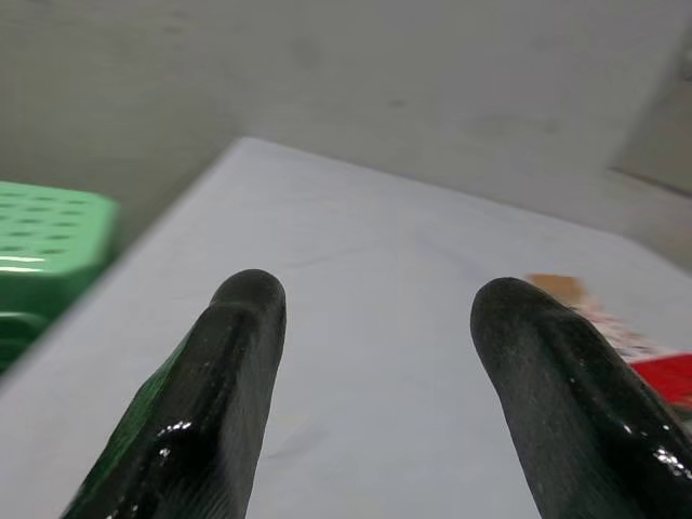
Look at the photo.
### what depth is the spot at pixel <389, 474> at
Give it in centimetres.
18.8 centimetres

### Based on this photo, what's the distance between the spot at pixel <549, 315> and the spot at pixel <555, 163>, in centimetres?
96.8 centimetres

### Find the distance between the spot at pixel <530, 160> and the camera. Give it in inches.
36.5 inches

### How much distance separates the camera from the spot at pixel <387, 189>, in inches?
30.6 inches

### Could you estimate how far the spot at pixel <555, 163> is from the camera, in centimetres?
93.5 centimetres

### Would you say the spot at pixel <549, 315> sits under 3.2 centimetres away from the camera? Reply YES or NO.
NO

